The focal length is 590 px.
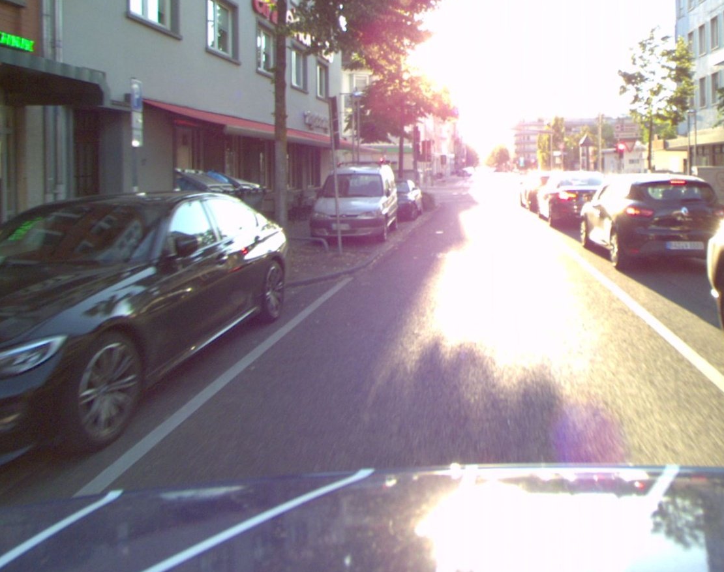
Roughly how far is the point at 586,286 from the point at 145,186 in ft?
29.8

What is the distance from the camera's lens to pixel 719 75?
27613 millimetres

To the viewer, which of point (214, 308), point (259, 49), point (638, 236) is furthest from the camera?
point (259, 49)

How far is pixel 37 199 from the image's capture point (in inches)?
394

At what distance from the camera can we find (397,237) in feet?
48.9

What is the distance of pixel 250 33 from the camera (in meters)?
17.4

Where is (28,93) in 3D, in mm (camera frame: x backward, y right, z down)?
(-9027, -4591, -2770)

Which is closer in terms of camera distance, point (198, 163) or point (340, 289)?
point (340, 289)

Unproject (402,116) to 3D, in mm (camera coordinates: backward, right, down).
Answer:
(-25177, 1815, -7321)

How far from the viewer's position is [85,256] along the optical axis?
5.75 meters

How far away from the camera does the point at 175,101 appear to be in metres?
13.7

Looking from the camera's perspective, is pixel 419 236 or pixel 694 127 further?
pixel 694 127

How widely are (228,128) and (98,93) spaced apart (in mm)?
4885

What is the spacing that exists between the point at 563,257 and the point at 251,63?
11.7 m

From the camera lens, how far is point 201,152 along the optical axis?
15491 millimetres

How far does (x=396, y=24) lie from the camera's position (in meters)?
8.51

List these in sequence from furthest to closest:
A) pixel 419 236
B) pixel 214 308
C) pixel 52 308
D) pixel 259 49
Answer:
1. pixel 259 49
2. pixel 419 236
3. pixel 214 308
4. pixel 52 308

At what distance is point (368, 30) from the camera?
316 inches

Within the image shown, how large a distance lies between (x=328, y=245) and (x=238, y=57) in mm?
6559

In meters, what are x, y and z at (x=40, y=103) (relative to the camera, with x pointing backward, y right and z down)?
(-9.11, -4.46, -2.66)

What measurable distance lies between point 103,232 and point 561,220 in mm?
11682

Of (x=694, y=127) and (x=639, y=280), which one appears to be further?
(x=694, y=127)

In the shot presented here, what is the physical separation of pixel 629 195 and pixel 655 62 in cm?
2236
